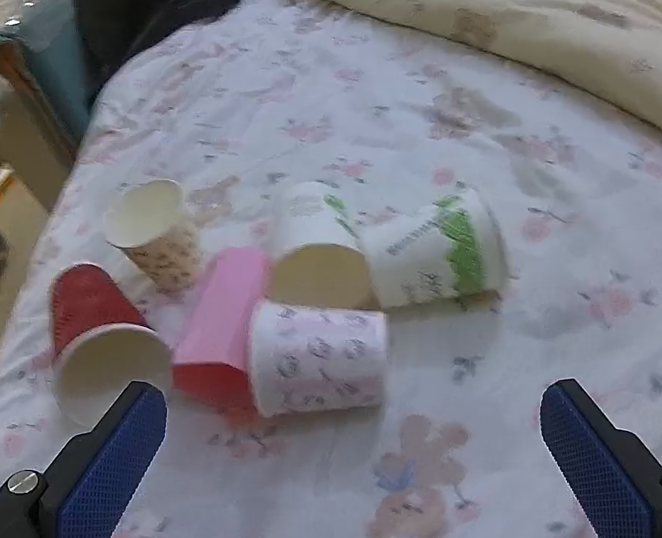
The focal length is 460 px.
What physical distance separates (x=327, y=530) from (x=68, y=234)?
383 mm

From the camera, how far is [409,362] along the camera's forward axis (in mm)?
282

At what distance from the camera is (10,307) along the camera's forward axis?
3.824ft

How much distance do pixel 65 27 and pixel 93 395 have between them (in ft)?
1.866

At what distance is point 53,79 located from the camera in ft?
1.702

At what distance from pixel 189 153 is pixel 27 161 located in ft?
2.184

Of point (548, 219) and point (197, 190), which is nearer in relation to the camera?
point (548, 219)

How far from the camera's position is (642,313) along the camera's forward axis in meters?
0.249

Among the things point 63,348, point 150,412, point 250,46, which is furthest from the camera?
point 250,46

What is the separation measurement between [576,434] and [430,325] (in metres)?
0.209

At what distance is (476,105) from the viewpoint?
421mm

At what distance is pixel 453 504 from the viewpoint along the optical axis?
0.219 meters

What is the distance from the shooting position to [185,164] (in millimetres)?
470

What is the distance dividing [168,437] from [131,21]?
79.0 cm

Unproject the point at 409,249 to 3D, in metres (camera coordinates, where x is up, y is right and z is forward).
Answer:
(0.011, 0.047, 0.270)

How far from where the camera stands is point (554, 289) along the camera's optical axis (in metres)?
0.284

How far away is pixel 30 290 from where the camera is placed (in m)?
0.383

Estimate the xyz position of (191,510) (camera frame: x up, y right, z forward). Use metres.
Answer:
(-0.152, -0.088, 0.249)

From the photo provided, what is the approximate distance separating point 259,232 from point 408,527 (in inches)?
10.32

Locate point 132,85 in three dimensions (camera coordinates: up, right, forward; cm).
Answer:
(27.2, -30.1, 60.2)

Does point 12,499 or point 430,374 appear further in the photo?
point 430,374

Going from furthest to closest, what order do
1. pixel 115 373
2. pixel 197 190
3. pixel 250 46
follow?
pixel 250 46 → pixel 197 190 → pixel 115 373

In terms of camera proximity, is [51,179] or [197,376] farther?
[51,179]
